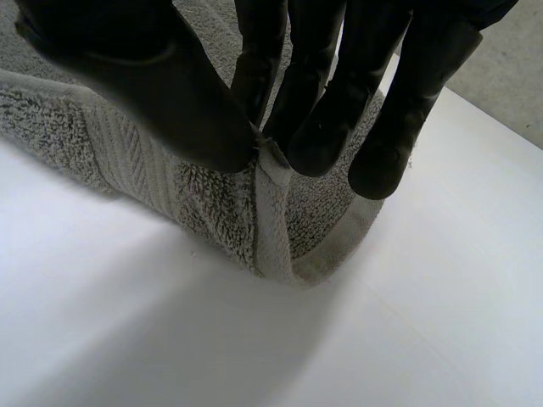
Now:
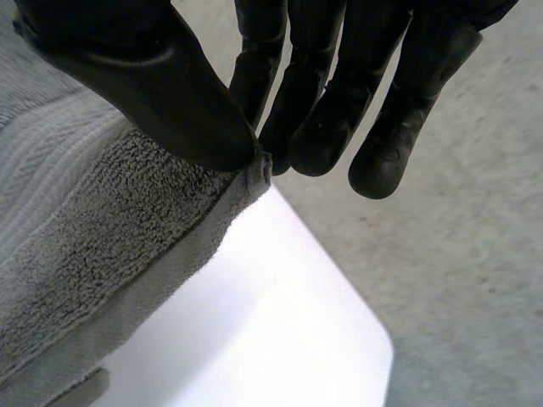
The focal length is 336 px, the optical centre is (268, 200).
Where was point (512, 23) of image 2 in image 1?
out of view
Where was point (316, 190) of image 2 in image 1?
[503, 69]
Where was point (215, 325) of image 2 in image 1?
[476, 207]
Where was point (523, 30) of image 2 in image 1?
out of view
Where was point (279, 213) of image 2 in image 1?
[462, 108]
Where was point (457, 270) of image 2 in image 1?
out of view
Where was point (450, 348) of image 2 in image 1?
out of view
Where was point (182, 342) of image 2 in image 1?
[455, 223]
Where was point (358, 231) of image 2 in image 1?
out of view
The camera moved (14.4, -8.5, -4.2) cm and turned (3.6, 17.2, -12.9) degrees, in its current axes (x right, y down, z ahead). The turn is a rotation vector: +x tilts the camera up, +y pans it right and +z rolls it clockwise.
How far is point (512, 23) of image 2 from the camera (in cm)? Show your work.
In image 1: out of view, so can't triangulate
Depth ~ 49.7 cm
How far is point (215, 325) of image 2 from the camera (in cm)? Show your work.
In image 1: (476, 207)
Lens distortion: small
With the camera's turn undone = (476, 207) rotated by (-3.6, -17.2, 12.9) degrees = (349, 257)
Disparity in x = 349 - 215 = 134 px
Pixels from centre = 349 - 268 = 81 px
Depth = (focal length * move right - pixels from centre * move ahead) / disparity = (336 * 14.4 - 81 * (-4.2)) / 134 = (4838.4 - (-340.2)) / 134 = 5178.6 / 134 = 38.6 cm
